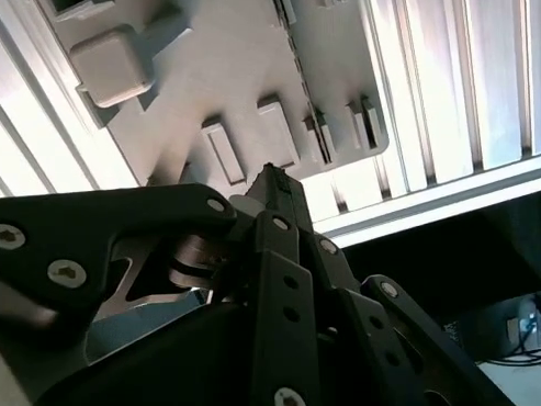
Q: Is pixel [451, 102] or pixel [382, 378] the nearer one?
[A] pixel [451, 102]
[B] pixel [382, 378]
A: [B] pixel [382, 378]
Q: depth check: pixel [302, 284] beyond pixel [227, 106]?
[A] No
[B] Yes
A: [A] No
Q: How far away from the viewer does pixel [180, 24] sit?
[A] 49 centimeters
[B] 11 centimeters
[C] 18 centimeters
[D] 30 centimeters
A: [D] 30 centimeters
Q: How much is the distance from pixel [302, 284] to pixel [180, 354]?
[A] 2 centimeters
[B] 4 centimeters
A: [B] 4 centimeters
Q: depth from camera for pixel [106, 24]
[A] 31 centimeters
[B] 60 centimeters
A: [A] 31 centimeters
